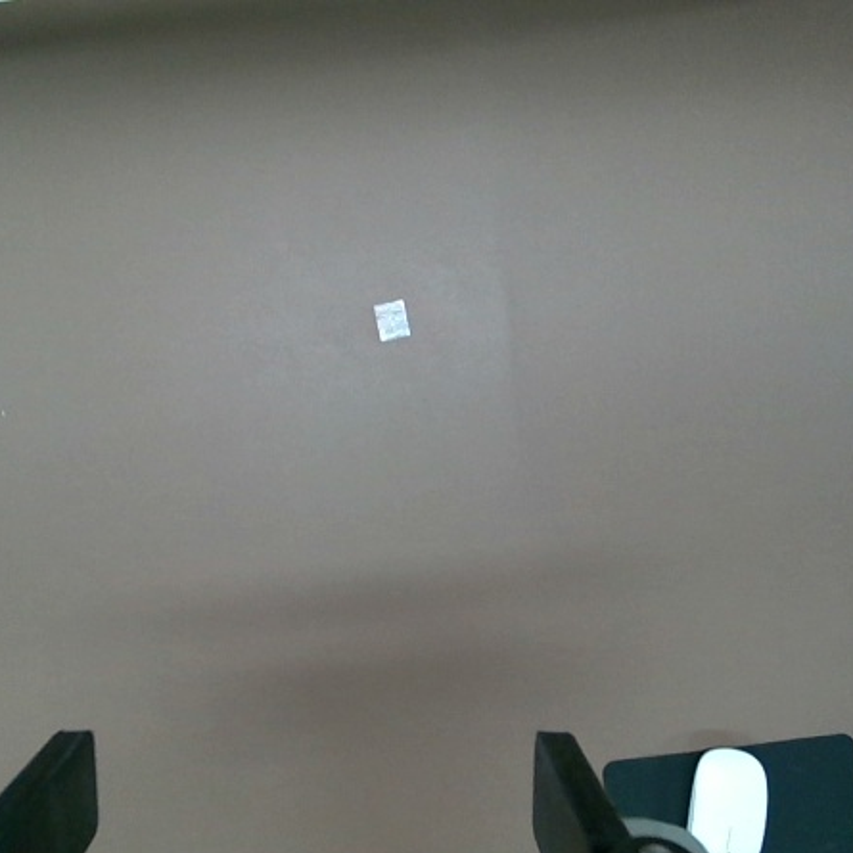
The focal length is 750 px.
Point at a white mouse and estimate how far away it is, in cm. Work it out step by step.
Pixel: (725, 811)
Endpoints: (688, 809), (765, 818)
Span in the image = sqrt((765 - 688)^2 + (818 - 809)^2) = 78 px
Actual span: about 6.2 cm
Distance from the camera = focal length * actual span / span in the image = 750 * 6.2 / 78 = 59.6 cm
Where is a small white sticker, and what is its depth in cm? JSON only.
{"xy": [393, 319], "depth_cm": 59.4}
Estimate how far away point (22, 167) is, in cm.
59.4
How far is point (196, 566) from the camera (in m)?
0.610
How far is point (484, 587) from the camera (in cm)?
60.5
